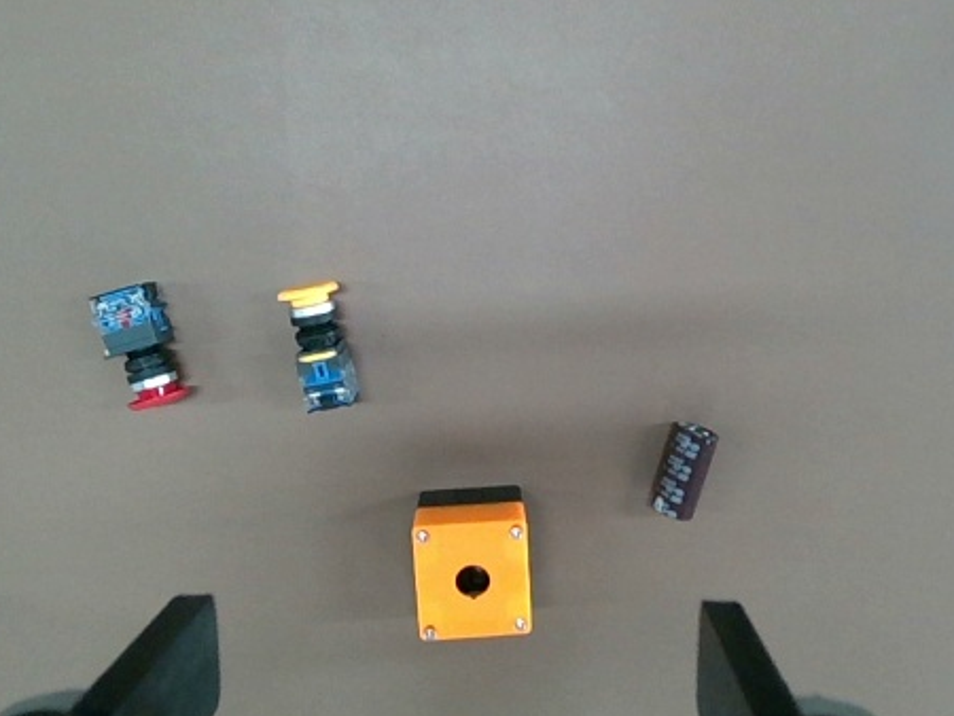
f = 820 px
The approach depth from the fingertips to the button is about 0.358 metres.
Horizontally, the button is offset from the gripper to the left.
